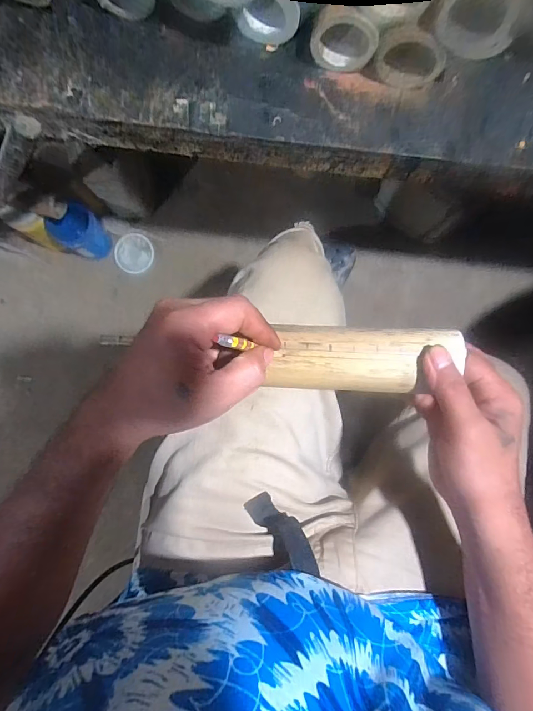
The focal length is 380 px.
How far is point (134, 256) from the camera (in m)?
0.863
